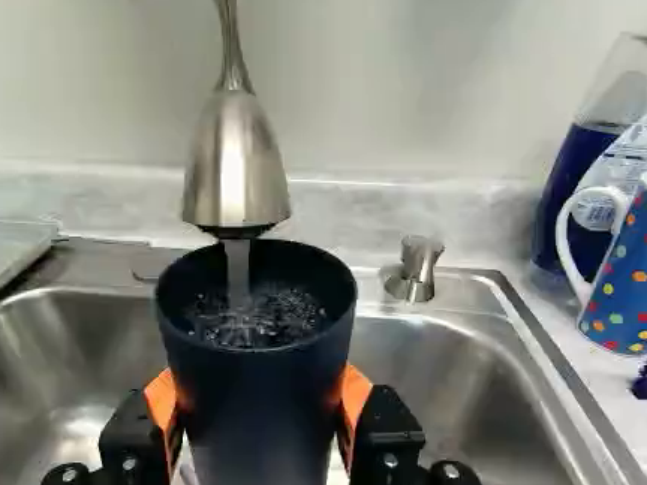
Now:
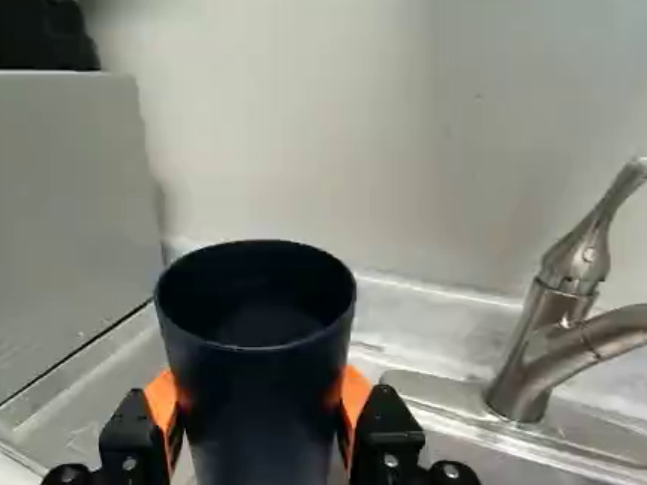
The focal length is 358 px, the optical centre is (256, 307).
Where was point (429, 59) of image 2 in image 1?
out of view
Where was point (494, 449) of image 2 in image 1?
hidden
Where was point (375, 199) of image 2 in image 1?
[94, 81]
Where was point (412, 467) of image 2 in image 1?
on the gripper
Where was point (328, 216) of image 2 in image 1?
[58, 107]
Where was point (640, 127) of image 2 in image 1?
out of view
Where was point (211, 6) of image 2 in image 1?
out of view
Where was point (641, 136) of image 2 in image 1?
out of view
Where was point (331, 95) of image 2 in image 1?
out of view
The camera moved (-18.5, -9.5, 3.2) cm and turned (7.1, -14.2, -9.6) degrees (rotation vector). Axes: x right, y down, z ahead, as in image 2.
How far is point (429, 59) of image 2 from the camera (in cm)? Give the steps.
Match in image 1: out of view, so can't triangulate
Depth ≈ 36.1 cm
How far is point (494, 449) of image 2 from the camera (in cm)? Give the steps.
Match in image 1: hidden, so can't triangulate
Depth ≈ 35.5 cm
